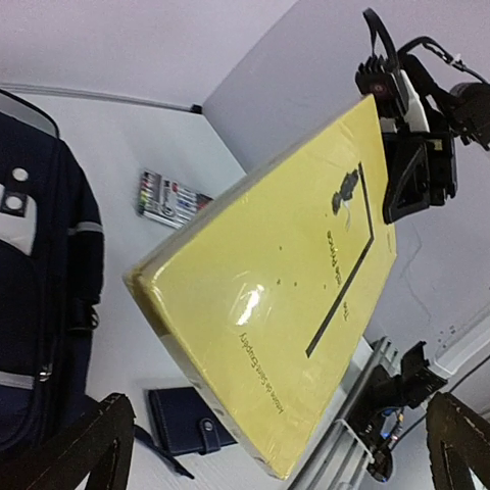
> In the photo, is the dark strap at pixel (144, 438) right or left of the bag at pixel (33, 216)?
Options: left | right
right
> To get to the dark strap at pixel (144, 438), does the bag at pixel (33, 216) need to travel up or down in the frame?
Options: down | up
down
